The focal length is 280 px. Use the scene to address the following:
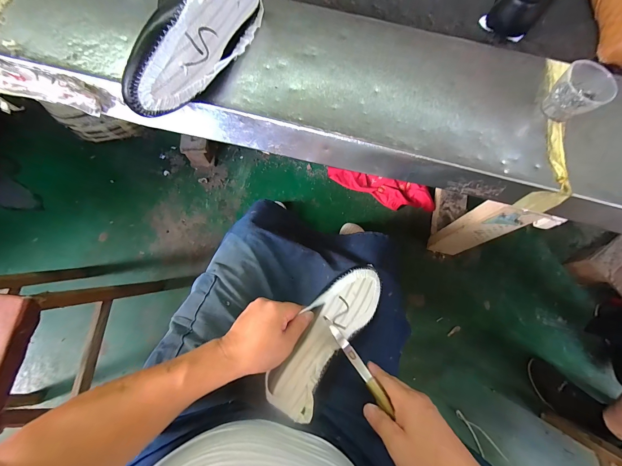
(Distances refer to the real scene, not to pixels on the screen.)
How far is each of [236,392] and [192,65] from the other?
41.8 cm

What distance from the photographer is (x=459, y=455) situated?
0.931ft

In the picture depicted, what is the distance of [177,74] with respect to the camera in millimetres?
329

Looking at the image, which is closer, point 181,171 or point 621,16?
point 621,16

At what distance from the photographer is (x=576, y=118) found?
0.40 metres

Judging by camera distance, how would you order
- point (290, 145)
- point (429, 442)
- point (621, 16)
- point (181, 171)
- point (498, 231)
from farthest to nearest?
point (181, 171) → point (498, 231) → point (621, 16) → point (290, 145) → point (429, 442)

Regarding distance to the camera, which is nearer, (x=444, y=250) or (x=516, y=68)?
(x=516, y=68)

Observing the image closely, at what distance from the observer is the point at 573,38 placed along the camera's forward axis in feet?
1.59

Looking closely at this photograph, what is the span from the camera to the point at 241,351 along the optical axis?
0.33 metres

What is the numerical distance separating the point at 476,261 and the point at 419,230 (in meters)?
0.23

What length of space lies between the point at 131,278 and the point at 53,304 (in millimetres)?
452

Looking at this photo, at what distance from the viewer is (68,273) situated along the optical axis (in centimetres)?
92.1

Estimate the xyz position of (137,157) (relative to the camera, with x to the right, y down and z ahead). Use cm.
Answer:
(-68.0, -29.5, 110.5)

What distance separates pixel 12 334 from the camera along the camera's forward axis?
46.3cm

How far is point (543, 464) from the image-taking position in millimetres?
876

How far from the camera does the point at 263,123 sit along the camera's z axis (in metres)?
0.38

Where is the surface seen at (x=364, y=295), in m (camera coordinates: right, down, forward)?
(0.084, 0.099, 0.443)

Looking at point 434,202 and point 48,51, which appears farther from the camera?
point 434,202

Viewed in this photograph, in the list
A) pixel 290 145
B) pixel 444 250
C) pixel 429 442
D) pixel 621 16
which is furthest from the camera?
pixel 444 250

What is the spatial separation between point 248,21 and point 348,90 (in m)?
0.18

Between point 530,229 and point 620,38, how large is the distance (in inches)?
29.72

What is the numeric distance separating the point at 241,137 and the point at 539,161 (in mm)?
399

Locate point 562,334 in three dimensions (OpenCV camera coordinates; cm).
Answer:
(86.7, 35.0, 97.2)
